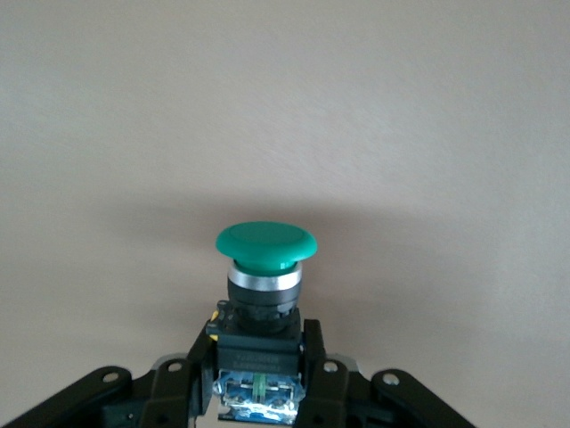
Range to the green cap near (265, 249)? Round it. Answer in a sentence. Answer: Relative to the camera, the green cap near (265, 249) sits at a depth of 13cm.
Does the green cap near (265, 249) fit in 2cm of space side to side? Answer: No
